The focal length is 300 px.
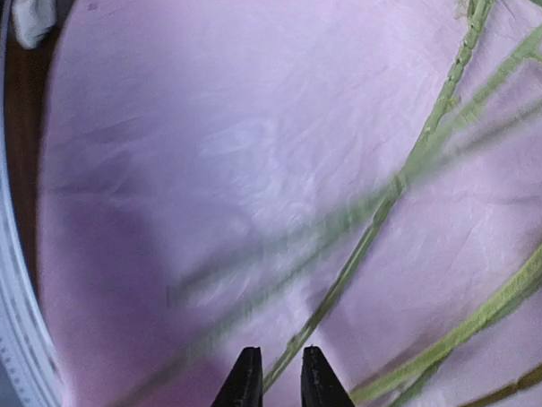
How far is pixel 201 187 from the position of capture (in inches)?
5.42

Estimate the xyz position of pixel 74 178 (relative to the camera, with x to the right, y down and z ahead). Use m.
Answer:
(-0.121, -0.015, 0.161)

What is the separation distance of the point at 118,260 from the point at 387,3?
0.191 meters

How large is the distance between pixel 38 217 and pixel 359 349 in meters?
0.220

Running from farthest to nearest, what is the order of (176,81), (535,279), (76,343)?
(76,343) → (176,81) → (535,279)

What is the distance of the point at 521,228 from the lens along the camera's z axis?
0.099m

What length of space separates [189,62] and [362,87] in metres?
0.085

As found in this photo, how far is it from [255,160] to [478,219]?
3.92 inches

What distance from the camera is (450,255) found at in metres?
0.108

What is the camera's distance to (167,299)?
0.142 meters

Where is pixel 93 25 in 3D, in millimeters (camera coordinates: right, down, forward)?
(-121, -119, 156)

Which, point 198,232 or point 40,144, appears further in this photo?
point 40,144

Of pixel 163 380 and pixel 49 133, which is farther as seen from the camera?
pixel 49 133

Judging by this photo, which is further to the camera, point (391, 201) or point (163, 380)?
point (163, 380)

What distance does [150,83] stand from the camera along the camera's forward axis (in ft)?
0.474

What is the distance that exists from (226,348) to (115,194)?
0.099 meters

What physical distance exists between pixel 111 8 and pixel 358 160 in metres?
0.182

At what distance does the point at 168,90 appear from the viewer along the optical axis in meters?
0.142

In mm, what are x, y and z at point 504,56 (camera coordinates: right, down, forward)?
(109, -68, 100)

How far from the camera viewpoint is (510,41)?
99 millimetres

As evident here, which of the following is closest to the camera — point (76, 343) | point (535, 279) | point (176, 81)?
point (535, 279)

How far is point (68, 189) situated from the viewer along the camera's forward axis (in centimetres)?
16.2

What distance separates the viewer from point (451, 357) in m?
0.105
